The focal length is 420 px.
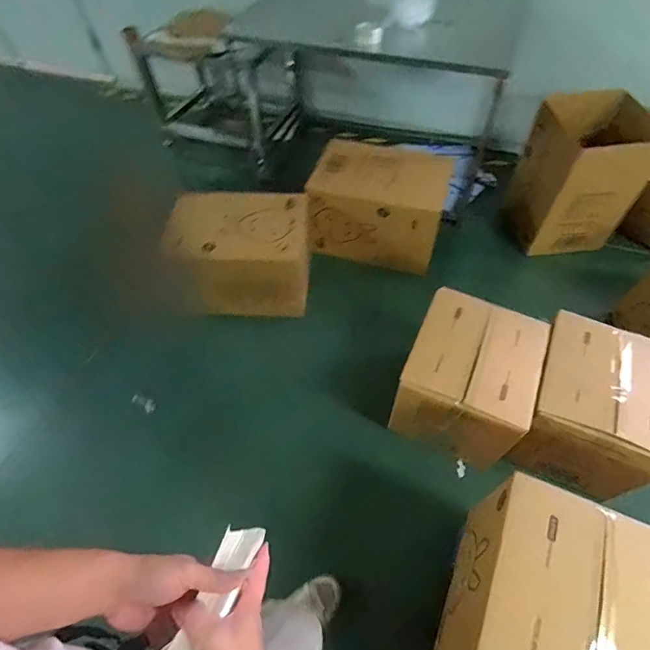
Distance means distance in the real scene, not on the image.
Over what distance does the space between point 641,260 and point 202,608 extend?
1959 mm

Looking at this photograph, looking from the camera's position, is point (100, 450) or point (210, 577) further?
point (100, 450)

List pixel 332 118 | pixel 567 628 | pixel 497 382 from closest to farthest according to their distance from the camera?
pixel 567 628 < pixel 497 382 < pixel 332 118

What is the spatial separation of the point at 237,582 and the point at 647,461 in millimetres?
1114

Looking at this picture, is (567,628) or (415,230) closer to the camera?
(567,628)

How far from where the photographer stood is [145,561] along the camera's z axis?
41.4 centimetres

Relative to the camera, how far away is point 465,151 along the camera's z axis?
2147 millimetres

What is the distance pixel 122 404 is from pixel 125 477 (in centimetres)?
27.7

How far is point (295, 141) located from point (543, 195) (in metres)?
1.23

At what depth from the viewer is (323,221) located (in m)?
1.70

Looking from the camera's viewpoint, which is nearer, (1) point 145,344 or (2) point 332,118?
(1) point 145,344

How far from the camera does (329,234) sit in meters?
1.74

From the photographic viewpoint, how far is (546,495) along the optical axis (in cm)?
82.3

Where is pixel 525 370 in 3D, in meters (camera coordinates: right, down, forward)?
(0.544, 0.124, 1.137)

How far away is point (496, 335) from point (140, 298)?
1.21 meters

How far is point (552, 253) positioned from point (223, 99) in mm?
1807

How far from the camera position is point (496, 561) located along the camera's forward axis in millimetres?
777

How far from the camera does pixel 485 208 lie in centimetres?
183.6

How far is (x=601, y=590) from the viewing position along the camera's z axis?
28.70 inches

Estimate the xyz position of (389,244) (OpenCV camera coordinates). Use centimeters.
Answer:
(25.7, -32.3, 167.8)

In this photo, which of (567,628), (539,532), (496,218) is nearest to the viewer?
(567,628)

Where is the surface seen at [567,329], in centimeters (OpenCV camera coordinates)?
(69.6, 1.1, 120.4)

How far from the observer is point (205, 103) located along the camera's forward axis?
2.26 metres
